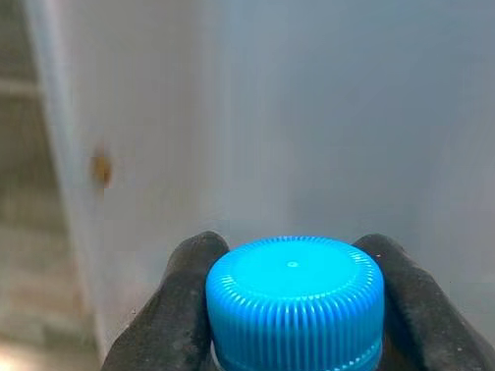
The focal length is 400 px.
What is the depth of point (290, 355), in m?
0.060
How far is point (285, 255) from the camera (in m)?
0.076
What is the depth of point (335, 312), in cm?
6.1
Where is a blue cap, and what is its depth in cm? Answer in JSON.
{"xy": [295, 303], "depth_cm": 6.1}
